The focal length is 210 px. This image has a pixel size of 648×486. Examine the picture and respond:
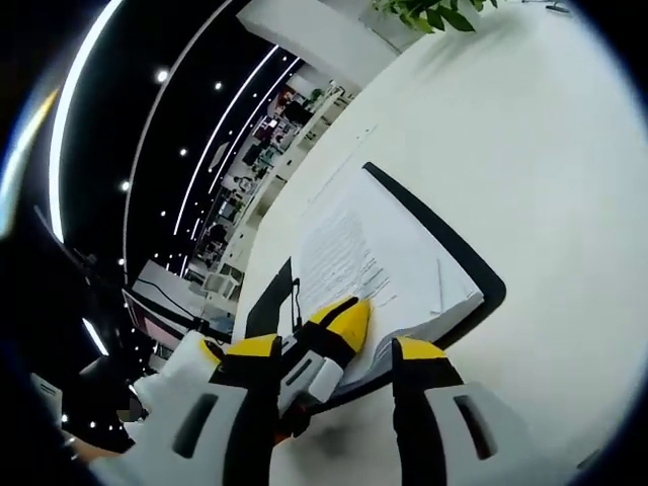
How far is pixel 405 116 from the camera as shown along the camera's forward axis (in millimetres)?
323

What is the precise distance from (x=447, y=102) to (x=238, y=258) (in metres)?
2.941

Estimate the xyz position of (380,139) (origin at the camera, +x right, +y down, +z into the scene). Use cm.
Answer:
(9.1, -20.9, 36.6)

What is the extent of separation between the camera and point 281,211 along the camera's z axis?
0.788m

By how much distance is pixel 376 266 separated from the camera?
20.1 centimetres

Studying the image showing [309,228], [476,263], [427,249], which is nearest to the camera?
[476,263]

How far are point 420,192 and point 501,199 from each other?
9.6cm

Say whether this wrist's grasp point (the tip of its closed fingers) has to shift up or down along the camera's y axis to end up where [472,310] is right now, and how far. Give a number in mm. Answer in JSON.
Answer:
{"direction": "up", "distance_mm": 21}

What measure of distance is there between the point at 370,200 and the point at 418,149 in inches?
3.94

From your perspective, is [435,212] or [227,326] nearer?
[435,212]

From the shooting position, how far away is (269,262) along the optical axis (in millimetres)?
584

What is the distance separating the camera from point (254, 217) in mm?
2794

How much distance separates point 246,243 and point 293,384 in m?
2.756

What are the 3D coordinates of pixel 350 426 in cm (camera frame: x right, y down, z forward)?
(1.6, 15.4, 13.6)

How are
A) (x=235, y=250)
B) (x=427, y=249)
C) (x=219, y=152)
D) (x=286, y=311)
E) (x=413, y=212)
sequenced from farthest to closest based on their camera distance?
(x=219, y=152) > (x=235, y=250) > (x=286, y=311) > (x=413, y=212) > (x=427, y=249)

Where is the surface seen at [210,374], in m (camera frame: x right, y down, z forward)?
(-0.072, 0.074, 0.094)

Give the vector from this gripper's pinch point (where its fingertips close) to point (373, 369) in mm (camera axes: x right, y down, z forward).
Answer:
(27, 30, 16)

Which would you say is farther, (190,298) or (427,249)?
(190,298)

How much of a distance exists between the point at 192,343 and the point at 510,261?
0.718ft

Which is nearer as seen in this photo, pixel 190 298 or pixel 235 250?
pixel 235 250

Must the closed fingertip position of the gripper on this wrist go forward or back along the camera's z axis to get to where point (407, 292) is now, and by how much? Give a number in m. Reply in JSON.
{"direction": "forward", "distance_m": 0.030}

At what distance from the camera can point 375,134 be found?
400 mm

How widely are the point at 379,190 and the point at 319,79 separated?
686.3cm

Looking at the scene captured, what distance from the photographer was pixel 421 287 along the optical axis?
0.146 metres

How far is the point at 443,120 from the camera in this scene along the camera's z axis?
0.225 meters

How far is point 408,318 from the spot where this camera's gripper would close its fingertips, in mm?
54

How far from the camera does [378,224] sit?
23.1cm
